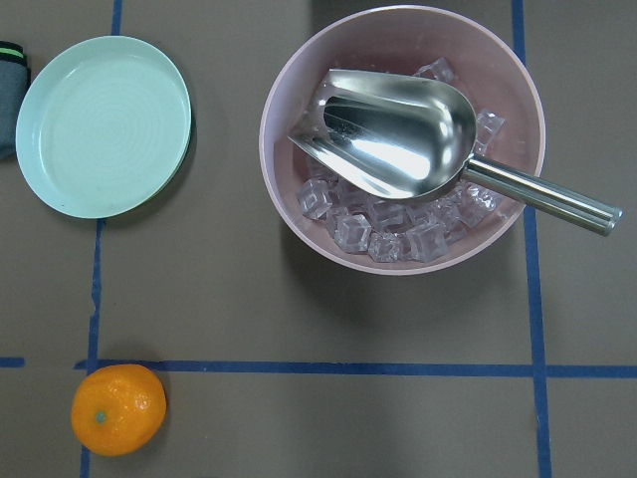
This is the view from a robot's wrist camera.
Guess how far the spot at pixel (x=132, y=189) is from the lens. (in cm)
45.2
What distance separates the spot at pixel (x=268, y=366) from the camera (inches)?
16.2
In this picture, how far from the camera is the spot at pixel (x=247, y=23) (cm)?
46.3
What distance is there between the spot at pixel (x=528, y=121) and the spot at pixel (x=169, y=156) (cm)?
32.1
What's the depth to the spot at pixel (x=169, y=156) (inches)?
17.8
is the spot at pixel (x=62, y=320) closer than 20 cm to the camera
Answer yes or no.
no
